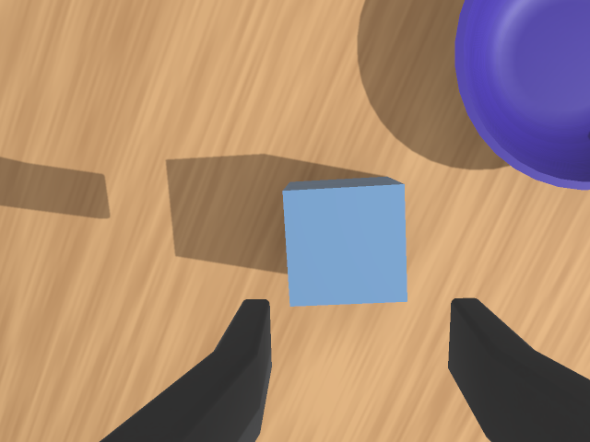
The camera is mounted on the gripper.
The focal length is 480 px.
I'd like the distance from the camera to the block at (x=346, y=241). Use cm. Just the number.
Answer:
16.8
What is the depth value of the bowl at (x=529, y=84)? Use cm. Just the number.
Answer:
19.3
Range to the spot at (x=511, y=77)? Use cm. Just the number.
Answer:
19.3
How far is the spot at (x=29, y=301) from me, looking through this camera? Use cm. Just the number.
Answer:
22.2
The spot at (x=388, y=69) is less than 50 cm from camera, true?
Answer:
yes
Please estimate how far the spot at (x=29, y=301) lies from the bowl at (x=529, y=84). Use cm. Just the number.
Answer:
23.7
